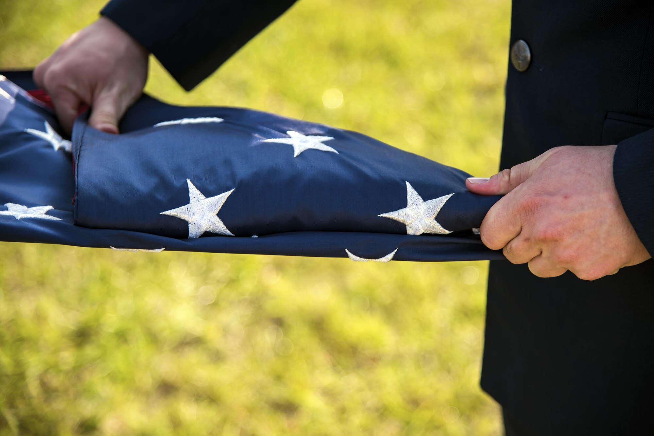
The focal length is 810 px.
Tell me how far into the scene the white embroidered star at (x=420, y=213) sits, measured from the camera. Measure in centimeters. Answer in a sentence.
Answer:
Along the camera's viewing axis, the white embroidered star at (x=420, y=213) is 59.4 cm out.
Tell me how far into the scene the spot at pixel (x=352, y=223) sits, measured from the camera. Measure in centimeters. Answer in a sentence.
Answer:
Along the camera's viewing axis, the spot at pixel (x=352, y=223) is 59.4 cm out.
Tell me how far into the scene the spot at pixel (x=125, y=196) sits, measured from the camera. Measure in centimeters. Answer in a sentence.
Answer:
Along the camera's viewing axis, the spot at pixel (x=125, y=196) is 58.2 cm out.
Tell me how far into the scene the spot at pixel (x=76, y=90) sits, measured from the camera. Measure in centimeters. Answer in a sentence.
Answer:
Along the camera's viewing axis, the spot at pixel (x=76, y=90) is 69.7 cm out.
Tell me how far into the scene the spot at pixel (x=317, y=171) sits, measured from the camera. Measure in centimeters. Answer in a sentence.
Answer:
Along the camera's viewing axis, the spot at pixel (x=317, y=171) is 59.6 cm out.
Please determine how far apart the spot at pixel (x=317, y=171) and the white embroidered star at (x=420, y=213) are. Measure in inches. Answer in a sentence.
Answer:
Between the spot at pixel (x=317, y=171) and the white embroidered star at (x=420, y=213), the distance is 3.2 in.
